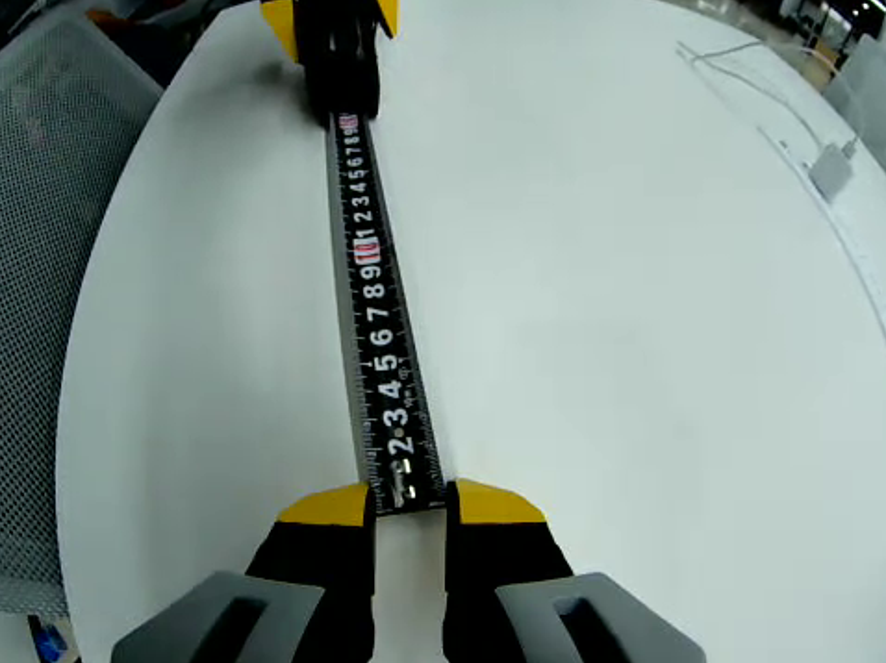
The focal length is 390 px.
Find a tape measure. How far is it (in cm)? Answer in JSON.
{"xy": [390, 406], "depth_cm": 13.0}
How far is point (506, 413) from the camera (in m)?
0.135
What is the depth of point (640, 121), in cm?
22.2
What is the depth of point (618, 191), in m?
0.189
